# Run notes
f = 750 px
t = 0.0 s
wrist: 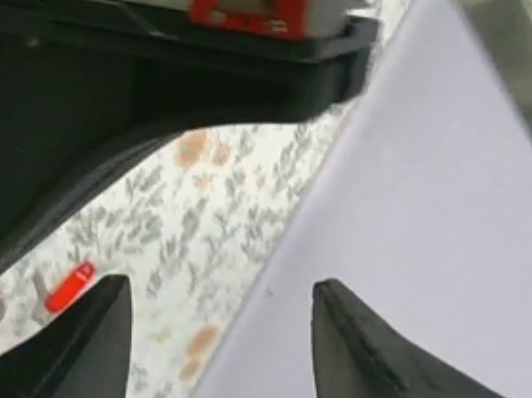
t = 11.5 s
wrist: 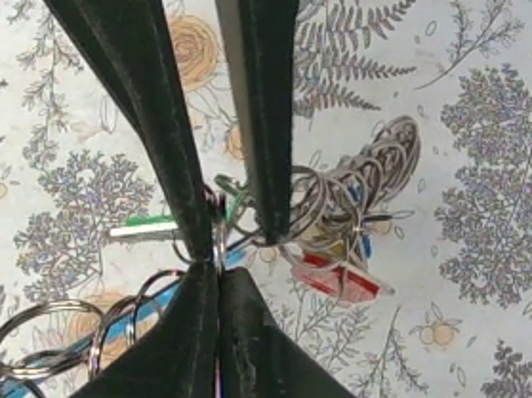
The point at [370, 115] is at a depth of 15.0 inches.
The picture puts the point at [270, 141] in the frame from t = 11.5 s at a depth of 5.2 inches.
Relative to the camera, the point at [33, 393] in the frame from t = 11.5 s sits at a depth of 13.9 inches.
